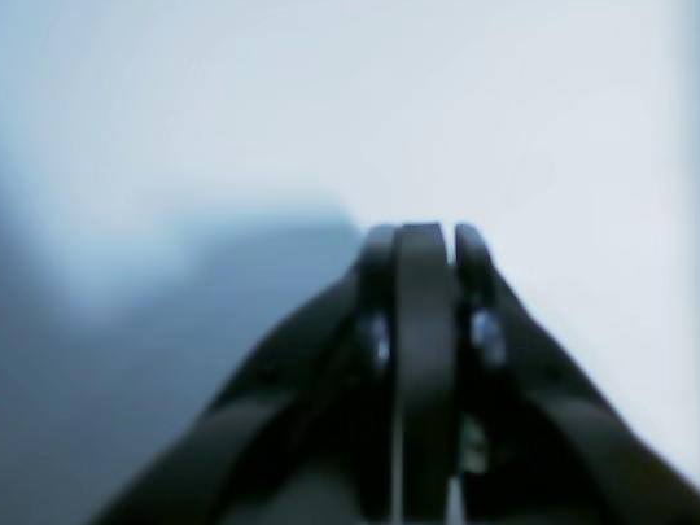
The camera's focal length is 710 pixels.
How far is the spot at <477, 31> from the spot at <103, 368> in centimetres? Roughly 10.2 centimeters in a straight line.
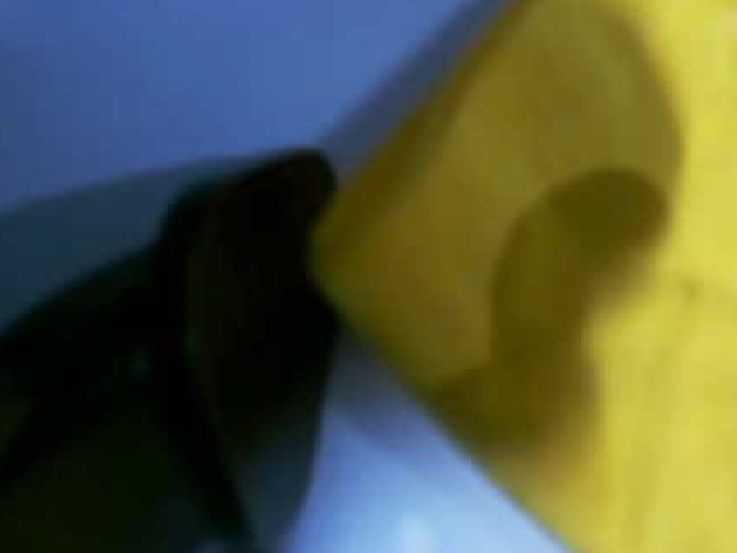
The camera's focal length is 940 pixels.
How far is the spot at <390, 505> from the spot at <552, 526> in centimetres? Roughly 2.2 centimeters in a straight line.
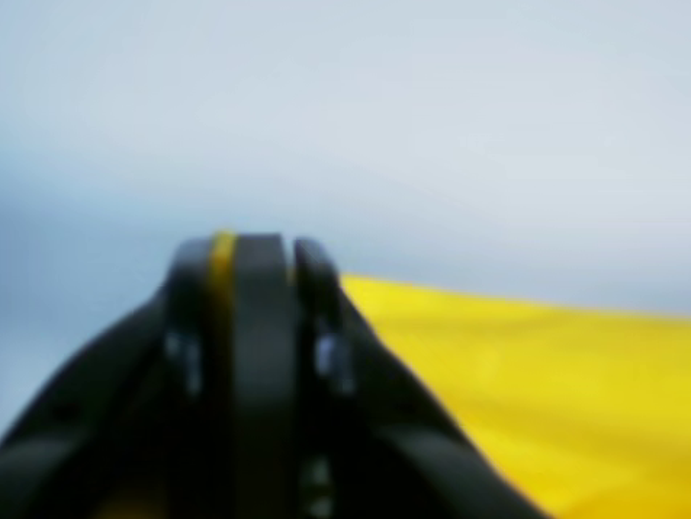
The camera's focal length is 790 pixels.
How far is the spot at <593, 80> from the spot at <459, 505> in centimetres? Roughly 20.3 centimeters in a straight line.
